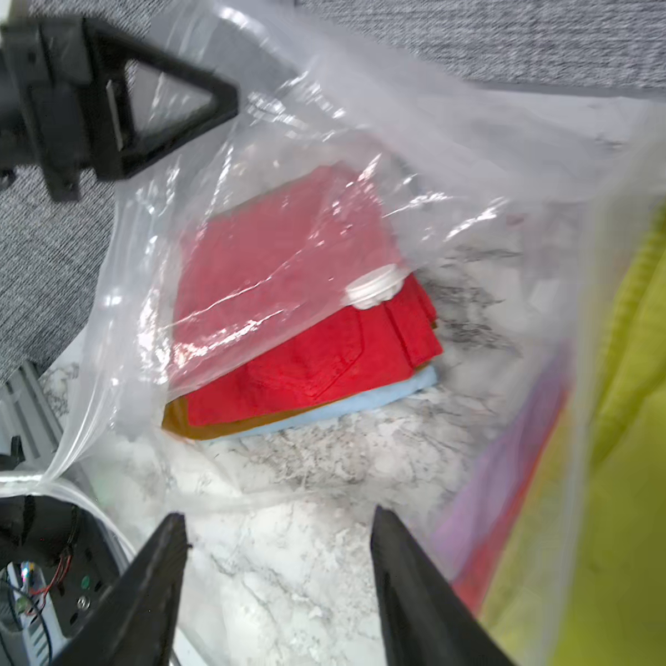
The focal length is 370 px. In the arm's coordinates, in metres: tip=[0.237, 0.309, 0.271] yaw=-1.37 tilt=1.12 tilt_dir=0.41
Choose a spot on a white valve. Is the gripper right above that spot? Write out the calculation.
White valve: at (374, 289)
Where the gripper would land: (410, 585)
Error right in the picture ≈ 0.024 m, after correcting for the viewing angle (in raw pixels, the point is left of the landing spot)
Error up in the picture ≈ 0.144 m
Picture right, in the arm's axes = (cos(yaw), sin(yaw)) = (cos(-1.37), sin(-1.37)) = (0.199, -0.980)
Picture up, in the arm's axes = (-sin(yaw), cos(yaw)) = (0.980, 0.199)
Move = error right * picture right + error up * picture up = 0.024 * (0.199, -0.980) + 0.144 * (0.980, 0.199) = (0.146, 0.005) m
New position = tip + move = (0.237, 0.309) + (0.146, 0.005) = (0.383, 0.314) m
Distance to move = sqrt(0.146^2 + 0.005^2) = 0.146 m
Lined up (within 0.02 m)? 0.146 >= 0.02, so no
